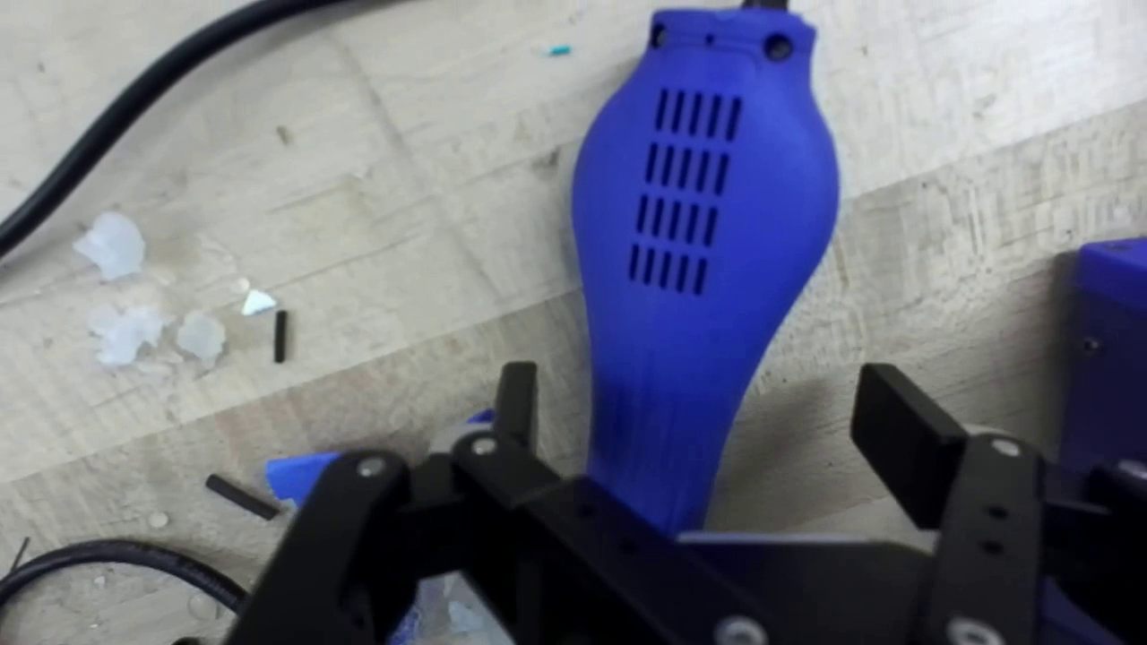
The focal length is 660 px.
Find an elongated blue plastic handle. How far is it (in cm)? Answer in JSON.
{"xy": [706, 182], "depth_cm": 12.6}
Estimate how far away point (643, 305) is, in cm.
13.6
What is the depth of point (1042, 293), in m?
0.18
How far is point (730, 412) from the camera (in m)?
0.15
